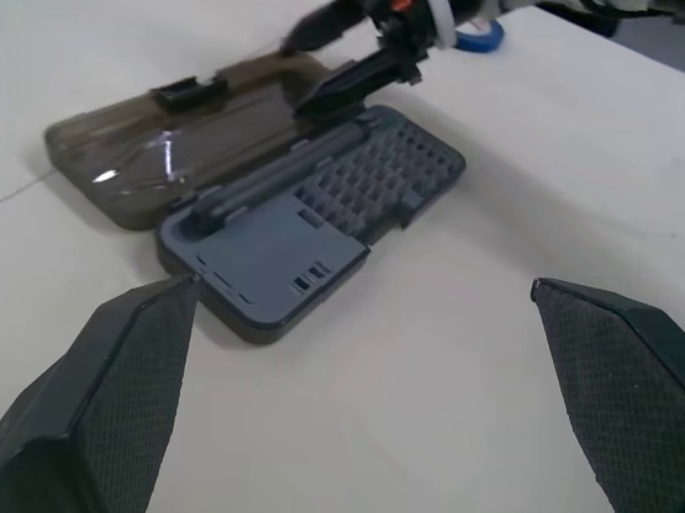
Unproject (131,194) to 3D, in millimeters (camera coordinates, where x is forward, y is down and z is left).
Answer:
(252, -33, 112)

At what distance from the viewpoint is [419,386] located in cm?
22.7

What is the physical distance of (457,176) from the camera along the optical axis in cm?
33.2

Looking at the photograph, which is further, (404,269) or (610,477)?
(404,269)

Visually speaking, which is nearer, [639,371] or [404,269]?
[639,371]

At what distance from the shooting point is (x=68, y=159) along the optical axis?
257 mm

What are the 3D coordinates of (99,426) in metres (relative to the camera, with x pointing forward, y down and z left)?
(0.060, 0.021, 0.031)

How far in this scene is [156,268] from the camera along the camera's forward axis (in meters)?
0.235

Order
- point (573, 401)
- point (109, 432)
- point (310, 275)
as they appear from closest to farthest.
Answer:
point (109, 432), point (573, 401), point (310, 275)

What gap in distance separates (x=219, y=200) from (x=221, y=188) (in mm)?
11

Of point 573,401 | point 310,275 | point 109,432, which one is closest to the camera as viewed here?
point 109,432

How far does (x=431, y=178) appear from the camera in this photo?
1.031ft

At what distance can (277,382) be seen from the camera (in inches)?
8.29

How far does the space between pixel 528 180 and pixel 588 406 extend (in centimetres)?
31.5

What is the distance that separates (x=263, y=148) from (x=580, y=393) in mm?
251

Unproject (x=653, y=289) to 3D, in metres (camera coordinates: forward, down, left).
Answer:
(0.323, 0.021, -0.203)

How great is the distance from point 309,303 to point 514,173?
0.729 feet

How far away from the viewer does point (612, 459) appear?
0.253 ft

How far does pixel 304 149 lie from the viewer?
29.6cm

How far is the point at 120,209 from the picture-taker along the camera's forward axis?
0.242 meters

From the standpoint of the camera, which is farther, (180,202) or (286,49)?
(286,49)

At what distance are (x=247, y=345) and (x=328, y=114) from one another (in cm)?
18.0
